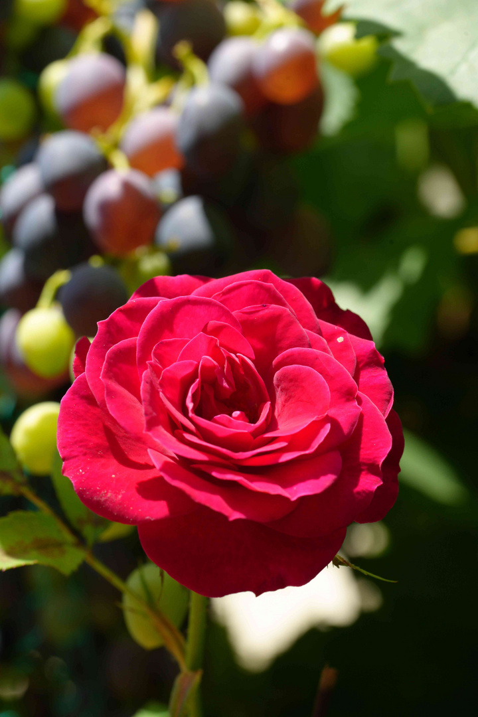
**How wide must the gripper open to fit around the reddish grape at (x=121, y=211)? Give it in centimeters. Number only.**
2.1

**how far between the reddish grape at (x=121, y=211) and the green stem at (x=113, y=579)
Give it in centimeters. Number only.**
10.0

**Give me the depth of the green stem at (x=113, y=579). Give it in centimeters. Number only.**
18.6

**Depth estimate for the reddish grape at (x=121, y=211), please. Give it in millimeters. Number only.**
239

